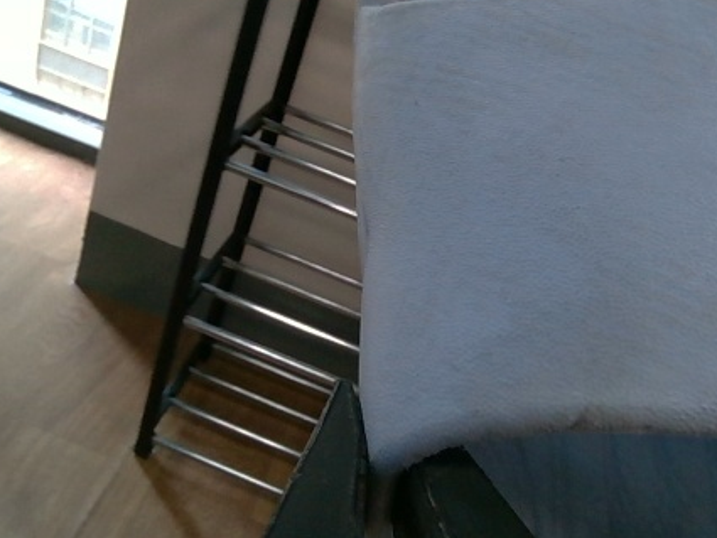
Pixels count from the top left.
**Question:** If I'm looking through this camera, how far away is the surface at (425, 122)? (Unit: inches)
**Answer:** ~3.9 inches.

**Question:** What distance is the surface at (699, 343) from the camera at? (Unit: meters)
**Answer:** ~0.078 meters.

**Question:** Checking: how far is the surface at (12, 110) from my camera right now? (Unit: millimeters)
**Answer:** ~1131 millimeters.

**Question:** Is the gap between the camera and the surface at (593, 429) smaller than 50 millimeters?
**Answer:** Nope.

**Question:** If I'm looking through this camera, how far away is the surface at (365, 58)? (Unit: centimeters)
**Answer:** ~11.1 centimeters.

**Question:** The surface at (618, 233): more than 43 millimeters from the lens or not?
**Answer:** Yep.

